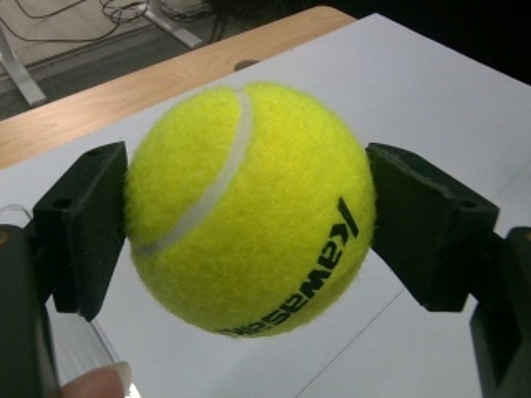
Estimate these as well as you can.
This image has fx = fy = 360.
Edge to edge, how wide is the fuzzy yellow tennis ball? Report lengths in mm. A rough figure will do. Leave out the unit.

65

